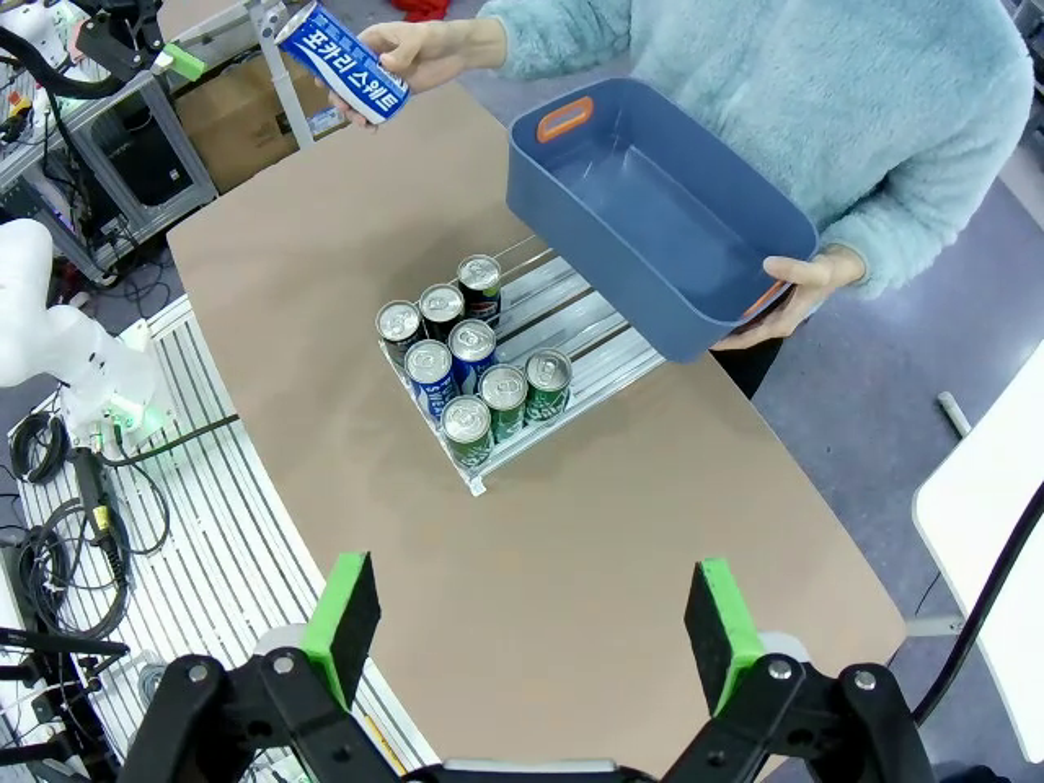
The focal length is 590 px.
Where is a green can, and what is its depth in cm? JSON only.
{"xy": [465, 416], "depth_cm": 60.7}
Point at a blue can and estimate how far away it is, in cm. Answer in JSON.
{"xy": [429, 362], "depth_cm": 62.7}
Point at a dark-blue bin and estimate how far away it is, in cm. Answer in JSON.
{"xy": [643, 199], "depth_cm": 61.4}
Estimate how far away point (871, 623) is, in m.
0.662
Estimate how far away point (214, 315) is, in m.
0.809
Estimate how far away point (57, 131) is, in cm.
118.1
